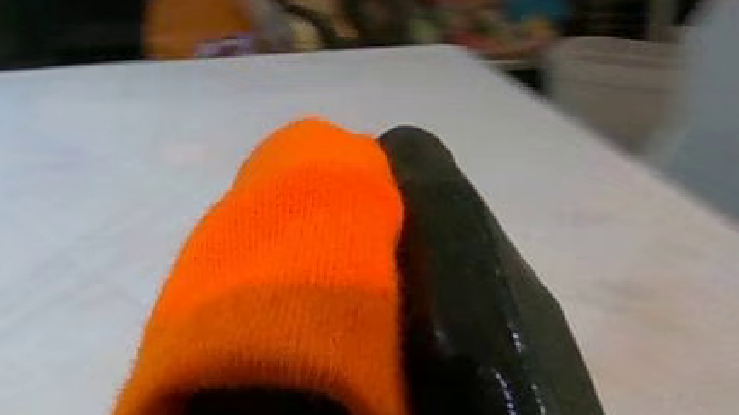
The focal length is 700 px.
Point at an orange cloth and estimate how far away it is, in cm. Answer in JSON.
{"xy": [278, 300], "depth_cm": 5.9}
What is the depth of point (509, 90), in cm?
79.1
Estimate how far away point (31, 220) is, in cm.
47.7
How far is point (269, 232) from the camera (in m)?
0.064
